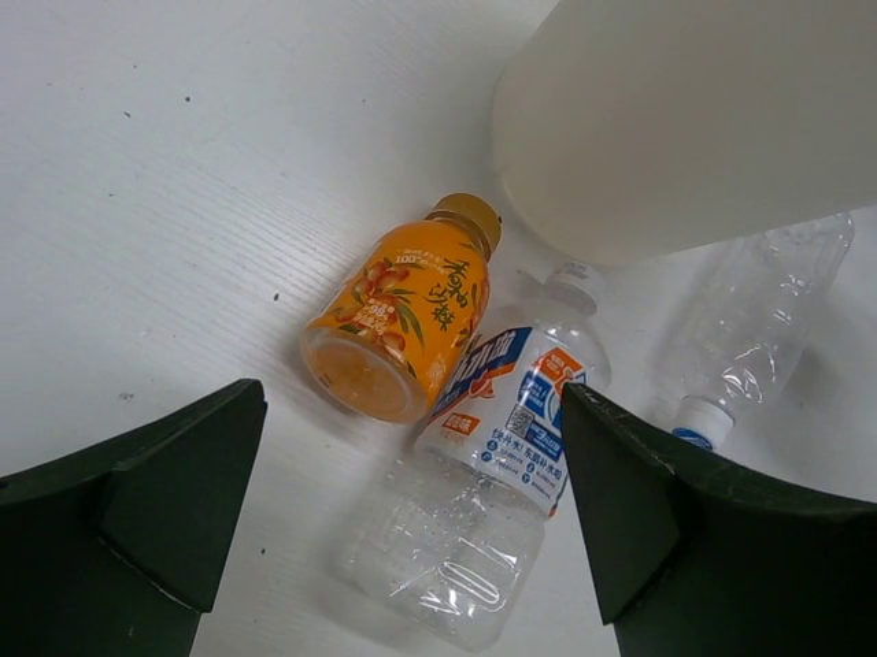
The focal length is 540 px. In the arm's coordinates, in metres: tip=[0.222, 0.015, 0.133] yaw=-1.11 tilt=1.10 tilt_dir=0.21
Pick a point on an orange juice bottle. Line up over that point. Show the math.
Orange juice bottle: pixel (385, 345)
Where the gripper would land: (303, 404)
Error right in the image ≈ 0.013 m
Error up in the image ≈ 0.022 m
Image right, in the arm's axes = (cos(yaw), sin(yaw)) = (cos(-1.11), sin(-1.11)) = (0.445, -0.896)
Image up, in the arm's axes = (-sin(yaw), cos(yaw)) = (0.896, 0.445)
Move = error right × image right + error up × image up = 0.013 × (0.445, -0.896) + 0.022 × (0.896, 0.445) = (0.025, -0.002) m
Goal = tip + move = (0.222, 0.015) + (0.025, -0.002) = (0.247, 0.013) m
Distance to move = √(0.025² + (-0.002)²) = 0.025 m
Lined up before the move (within 0.02 m)? 0.025 ≥ 0.02, so no
